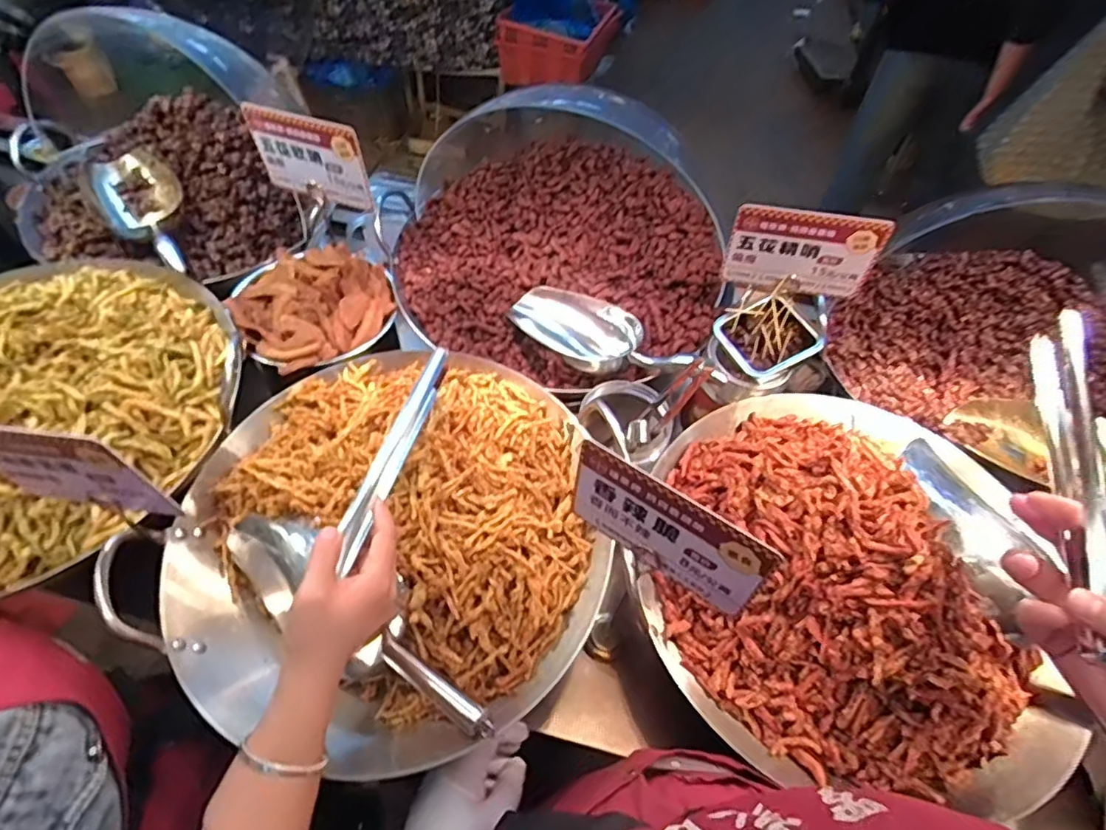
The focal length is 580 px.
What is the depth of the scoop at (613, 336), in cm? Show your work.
Edge pixels: (529, 290), (673, 371)
Actual size ≈ 19.6 cm
Size in pixels = √((673 - 529)² + (371 - 290)²) = 165 px
Distance from the camera = focal length × actual size / size in pixels = 580 × 19.6 / 165 = 68.9 cm
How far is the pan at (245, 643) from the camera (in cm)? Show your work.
Edge pixels: (207, 725), (563, 402)
Actual size ≈ 45.0 cm
Size in pixels = √((563 - 207)² + (725 - 402)²) = 481 px
Distance from the camera = focal length × actual size / size in pixels = 580 × 45.0 / 481 = 54.3 cm
